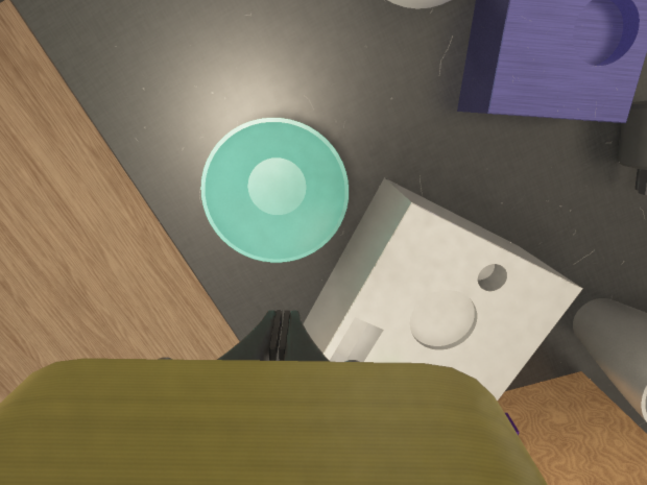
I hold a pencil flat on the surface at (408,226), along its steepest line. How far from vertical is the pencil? 90°.
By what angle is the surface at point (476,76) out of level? 90°.
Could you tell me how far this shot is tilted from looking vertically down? 20°.
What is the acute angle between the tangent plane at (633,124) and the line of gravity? 0°.
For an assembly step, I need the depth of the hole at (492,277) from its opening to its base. 0.016 m.
